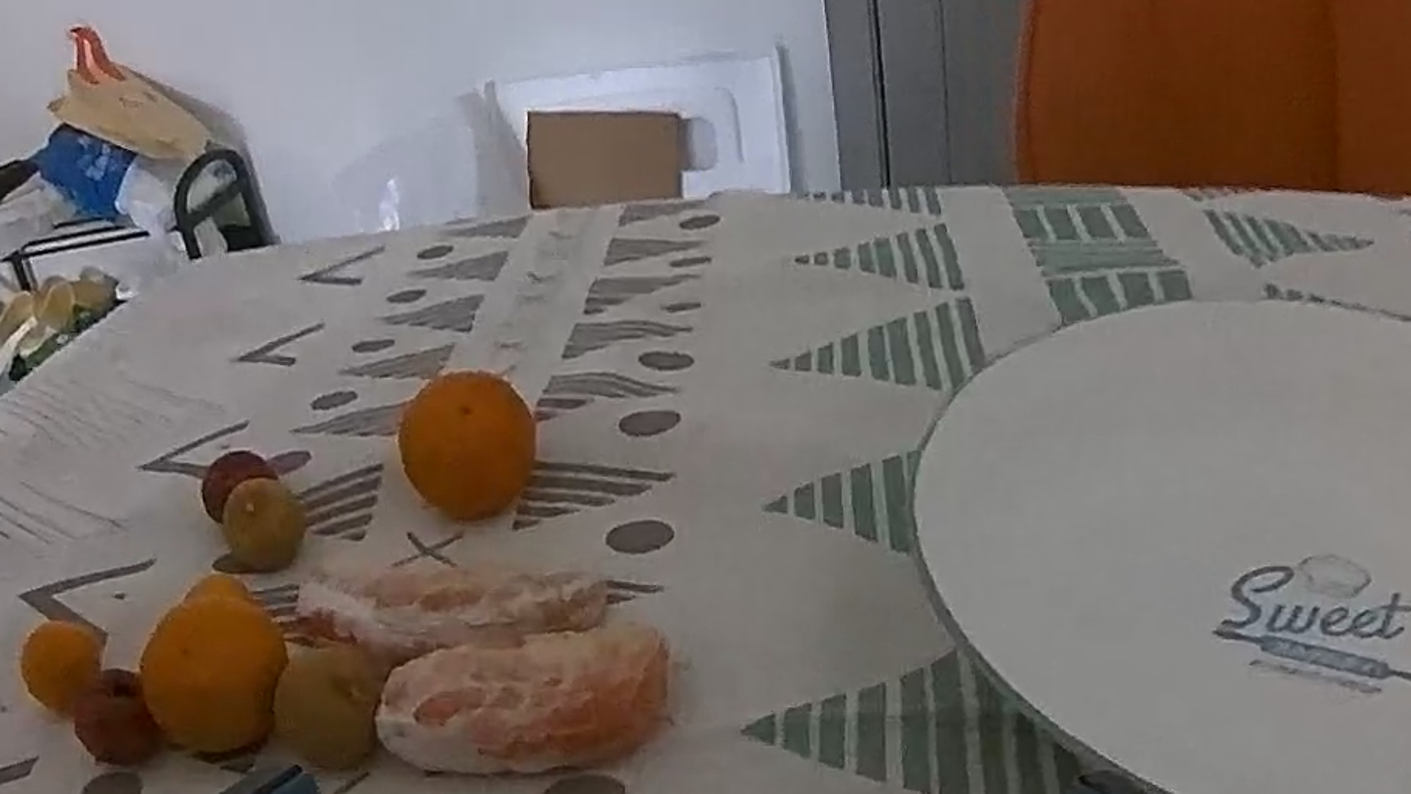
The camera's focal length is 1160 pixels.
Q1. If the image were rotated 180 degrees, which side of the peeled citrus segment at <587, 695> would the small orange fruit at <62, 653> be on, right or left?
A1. Right

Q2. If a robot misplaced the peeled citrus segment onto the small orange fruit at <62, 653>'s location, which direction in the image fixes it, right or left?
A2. Right

